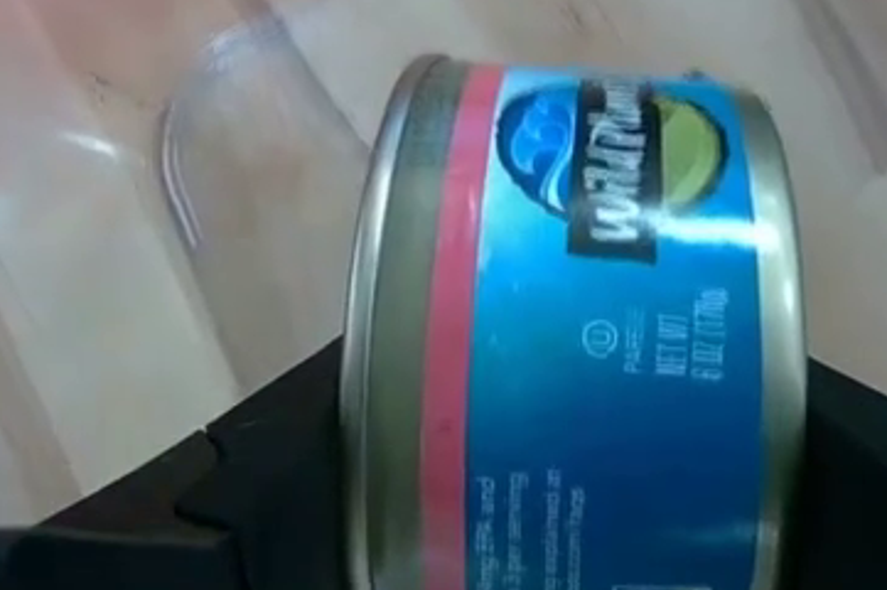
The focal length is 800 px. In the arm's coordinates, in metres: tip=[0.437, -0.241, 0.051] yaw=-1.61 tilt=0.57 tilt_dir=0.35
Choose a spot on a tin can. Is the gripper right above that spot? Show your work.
Tin can: pixel (563, 374)
Where the gripper would land: (561, 366)
Gap right in the picture ≈ 0.005 m
Gap up in the picture ≈ 0.000 m
Picture right, in the arm's axes = (cos(yaw), sin(yaw)) = (cos(-1.61), sin(-1.61)) = (-0.039, -0.999)
Picture up, in the arm's axes = (-sin(yaw), cos(yaw)) = (0.999, -0.039)
Move = gap right × picture right + gap up × picture up = 0.005 × (-0.039, -0.999) + 0.000 × (0.999, -0.039) = (0.000, -0.005) m
Target = tip + move = (0.437, -0.241) + (0.000, -0.005) = (0.437, -0.246) m
Distance to move = √(0.000² + (-0.005)²) = 0.005 m
Lined up (within 0.02 m)? 0.005 < 0.02, so yes
